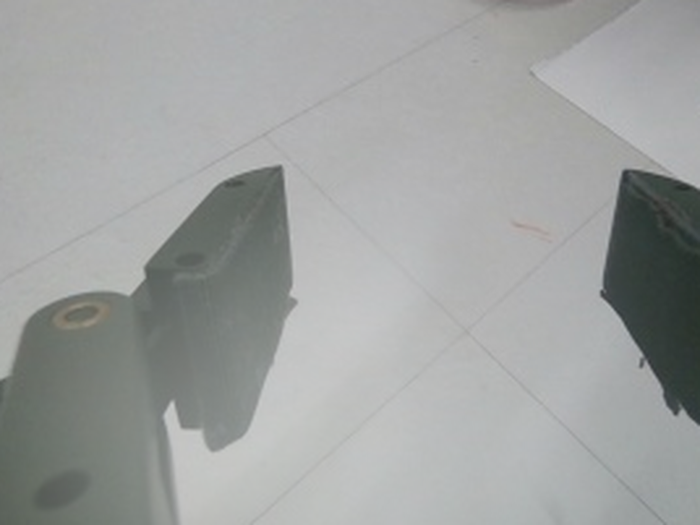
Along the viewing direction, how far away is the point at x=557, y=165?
18.2 centimeters

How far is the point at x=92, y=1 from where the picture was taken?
21.6 centimeters

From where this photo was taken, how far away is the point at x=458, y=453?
13.3 centimeters

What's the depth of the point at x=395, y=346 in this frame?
14.8 centimeters

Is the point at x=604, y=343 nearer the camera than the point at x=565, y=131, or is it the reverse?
the point at x=604, y=343

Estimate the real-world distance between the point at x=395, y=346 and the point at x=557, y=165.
8.5 centimeters

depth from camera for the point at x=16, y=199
16.9 centimeters

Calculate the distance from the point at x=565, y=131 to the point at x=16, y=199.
17.2 centimeters

